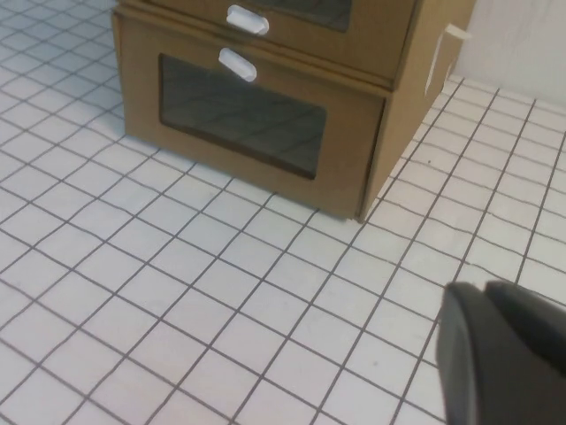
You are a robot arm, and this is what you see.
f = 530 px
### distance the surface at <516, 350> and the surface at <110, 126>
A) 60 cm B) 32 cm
A) 60 cm

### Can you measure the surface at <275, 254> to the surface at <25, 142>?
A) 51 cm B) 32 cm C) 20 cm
B) 32 cm

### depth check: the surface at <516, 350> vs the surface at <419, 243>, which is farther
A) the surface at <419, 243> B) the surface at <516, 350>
A) the surface at <419, 243>

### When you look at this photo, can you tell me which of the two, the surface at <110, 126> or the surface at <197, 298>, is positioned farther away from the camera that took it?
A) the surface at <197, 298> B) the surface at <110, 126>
B) the surface at <110, 126>

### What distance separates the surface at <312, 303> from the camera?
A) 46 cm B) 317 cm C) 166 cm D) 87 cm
A) 46 cm

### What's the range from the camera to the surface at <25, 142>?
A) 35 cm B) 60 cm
B) 60 cm

